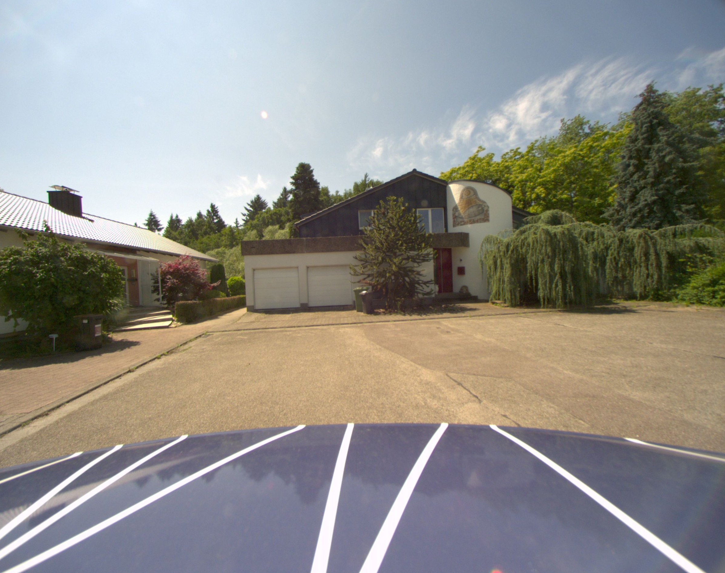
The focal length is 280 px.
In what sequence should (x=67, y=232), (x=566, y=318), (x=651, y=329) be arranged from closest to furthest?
(x=651, y=329), (x=566, y=318), (x=67, y=232)

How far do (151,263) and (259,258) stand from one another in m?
4.96

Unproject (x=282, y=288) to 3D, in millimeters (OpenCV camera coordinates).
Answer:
(-4132, 107, 13996)

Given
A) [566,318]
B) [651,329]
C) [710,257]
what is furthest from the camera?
[710,257]

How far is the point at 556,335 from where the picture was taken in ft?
23.8

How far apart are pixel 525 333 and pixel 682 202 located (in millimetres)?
26467

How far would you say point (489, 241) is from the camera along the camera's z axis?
12.4 m

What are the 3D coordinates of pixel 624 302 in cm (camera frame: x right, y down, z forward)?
(1152, 68, 1276)

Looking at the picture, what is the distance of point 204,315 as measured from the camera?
13448 mm

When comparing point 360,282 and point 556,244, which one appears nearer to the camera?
point 556,244

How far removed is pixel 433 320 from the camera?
33.1 ft

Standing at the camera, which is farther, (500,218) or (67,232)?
(500,218)

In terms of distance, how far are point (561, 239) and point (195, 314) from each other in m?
14.9

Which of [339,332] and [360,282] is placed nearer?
[339,332]

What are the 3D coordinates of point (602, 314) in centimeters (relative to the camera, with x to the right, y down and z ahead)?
(840, 97, 1011)

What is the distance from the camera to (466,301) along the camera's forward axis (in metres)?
14.4

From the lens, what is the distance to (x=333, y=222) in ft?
51.0

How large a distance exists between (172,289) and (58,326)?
6.08 m

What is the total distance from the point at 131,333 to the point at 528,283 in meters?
15.4

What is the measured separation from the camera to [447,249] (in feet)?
51.5

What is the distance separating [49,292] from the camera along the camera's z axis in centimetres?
637

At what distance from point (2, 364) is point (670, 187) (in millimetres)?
37724

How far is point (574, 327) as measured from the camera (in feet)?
26.5
